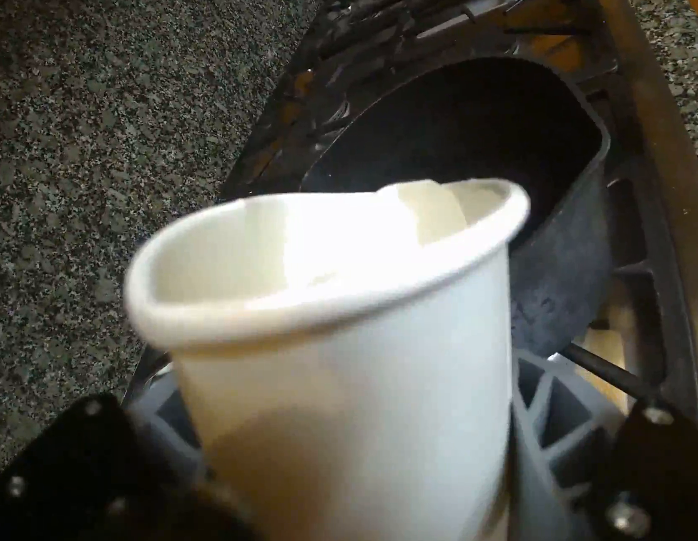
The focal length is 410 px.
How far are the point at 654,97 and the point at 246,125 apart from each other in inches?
23.20

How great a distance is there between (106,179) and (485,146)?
456 mm

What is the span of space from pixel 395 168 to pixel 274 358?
217mm

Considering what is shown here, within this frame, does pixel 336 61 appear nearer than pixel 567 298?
No

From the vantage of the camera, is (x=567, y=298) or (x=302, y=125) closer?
(x=567, y=298)

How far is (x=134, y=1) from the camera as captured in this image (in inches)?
20.10

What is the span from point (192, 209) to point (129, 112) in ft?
0.508

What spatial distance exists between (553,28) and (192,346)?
41.3 cm

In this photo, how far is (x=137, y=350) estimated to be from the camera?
0.492 metres

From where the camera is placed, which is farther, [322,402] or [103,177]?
[103,177]

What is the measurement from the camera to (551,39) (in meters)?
0.332

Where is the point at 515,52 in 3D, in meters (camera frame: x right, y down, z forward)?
(0.162, -0.211, 0.358)

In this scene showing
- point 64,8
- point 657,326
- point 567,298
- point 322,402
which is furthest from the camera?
point 64,8

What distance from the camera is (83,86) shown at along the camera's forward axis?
458 mm

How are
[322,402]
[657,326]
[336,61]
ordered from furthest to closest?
[336,61]
[657,326]
[322,402]

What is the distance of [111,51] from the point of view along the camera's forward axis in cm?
48.5

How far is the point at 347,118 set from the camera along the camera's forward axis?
0.456m

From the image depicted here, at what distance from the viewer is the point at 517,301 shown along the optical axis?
138 mm

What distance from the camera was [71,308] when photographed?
0.437m

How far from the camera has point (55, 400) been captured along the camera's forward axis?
0.412 metres

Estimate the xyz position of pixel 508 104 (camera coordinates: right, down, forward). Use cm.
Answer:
(8.5, -8.8, 20.1)

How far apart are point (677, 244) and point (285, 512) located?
0.248 metres

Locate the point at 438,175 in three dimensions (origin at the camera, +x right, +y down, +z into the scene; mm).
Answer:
(59, -62, 259)
